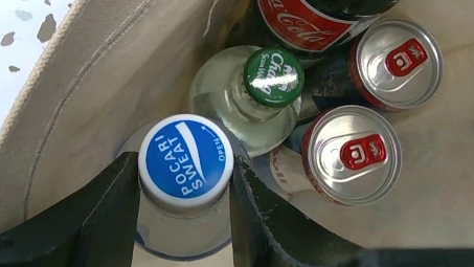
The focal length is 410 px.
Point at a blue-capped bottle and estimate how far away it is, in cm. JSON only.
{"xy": [186, 157], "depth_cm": 12.1}
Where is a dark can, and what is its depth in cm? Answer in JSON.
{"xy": [391, 70], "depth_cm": 22.2}
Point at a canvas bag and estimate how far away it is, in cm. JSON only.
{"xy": [156, 10], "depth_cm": 11.5}
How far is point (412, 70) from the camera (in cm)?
22.4
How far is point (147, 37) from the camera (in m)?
0.119
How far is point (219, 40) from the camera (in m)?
0.273
